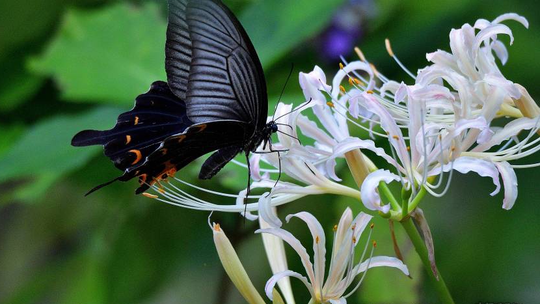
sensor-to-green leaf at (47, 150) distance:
461mm.
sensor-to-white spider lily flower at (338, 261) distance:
306mm.
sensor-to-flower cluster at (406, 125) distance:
333mm.
